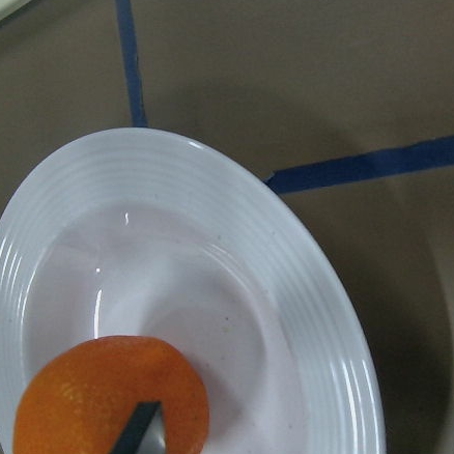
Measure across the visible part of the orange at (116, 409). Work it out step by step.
True size: about 7.5 cm
Endpoints: (17, 409), (207, 409)
Apparent size = 207 - 17 = 190 px
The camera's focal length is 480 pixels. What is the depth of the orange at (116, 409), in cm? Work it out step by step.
Distance = focal length * true size / apparent size = 480 * 7.5 / 190 = 18.9 cm
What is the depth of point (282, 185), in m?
0.20
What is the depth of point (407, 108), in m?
0.17
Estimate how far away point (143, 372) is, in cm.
19.0
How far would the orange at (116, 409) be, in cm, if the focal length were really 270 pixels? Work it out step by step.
Distance = focal length * true size / apparent size = 270 * 7.5 / 190 = 10.7 cm
